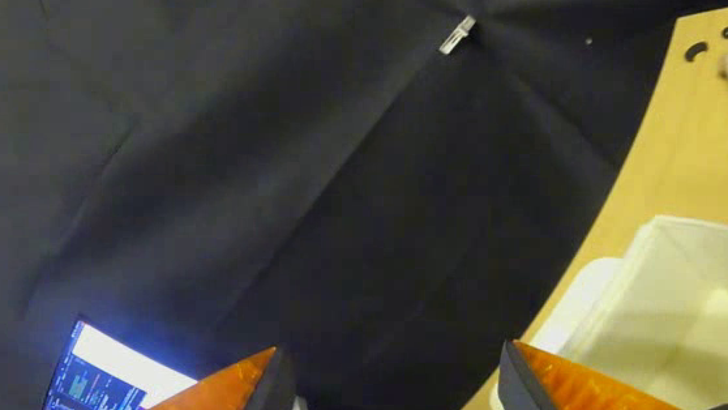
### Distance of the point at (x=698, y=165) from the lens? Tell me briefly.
The depth of the point at (x=698, y=165) is 40.7 cm.

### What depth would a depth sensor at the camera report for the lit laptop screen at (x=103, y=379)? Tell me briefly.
The camera is separated from the lit laptop screen at (x=103, y=379) by 63.4 cm.

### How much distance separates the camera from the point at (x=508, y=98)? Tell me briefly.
The point at (x=508, y=98) has a depth from the camera of 97.9 cm.

